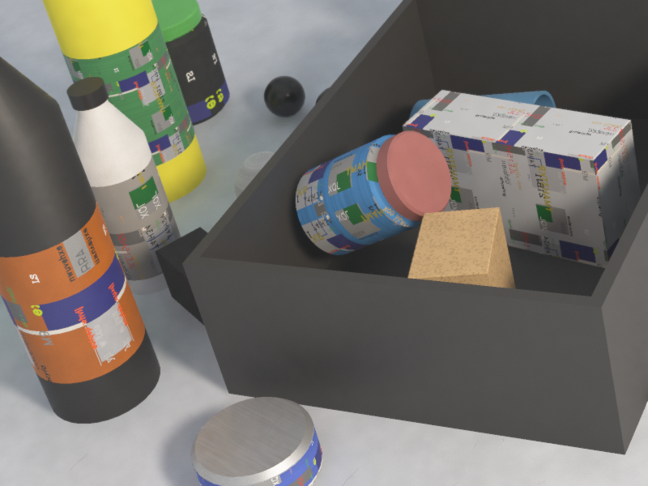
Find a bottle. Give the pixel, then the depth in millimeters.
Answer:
(123, 184), 1131 millimeters

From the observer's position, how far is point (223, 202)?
1282mm

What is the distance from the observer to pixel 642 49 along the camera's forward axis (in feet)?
3.885

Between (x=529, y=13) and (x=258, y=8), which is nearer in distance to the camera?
(x=529, y=13)

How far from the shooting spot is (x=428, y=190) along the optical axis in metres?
1.036

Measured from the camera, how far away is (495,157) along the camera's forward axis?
1.071 metres

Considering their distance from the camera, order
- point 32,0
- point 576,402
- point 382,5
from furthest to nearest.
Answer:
point 32,0, point 382,5, point 576,402

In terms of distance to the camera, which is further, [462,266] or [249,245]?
[249,245]

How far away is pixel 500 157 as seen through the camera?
106.7cm

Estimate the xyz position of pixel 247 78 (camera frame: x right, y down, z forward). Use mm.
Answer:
(-78, -168, 1471)

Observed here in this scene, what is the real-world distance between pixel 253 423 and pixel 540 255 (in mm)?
276

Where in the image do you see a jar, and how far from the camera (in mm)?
[373,192], 1025 mm

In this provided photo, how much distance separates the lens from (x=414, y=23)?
4.121ft

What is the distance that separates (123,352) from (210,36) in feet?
1.469

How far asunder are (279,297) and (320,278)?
0.043 m

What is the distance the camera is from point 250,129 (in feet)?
4.531

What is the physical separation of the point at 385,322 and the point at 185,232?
1.192ft

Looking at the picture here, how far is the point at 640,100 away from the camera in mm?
1215

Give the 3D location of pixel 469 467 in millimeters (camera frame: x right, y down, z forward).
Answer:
(95, 146, 934)
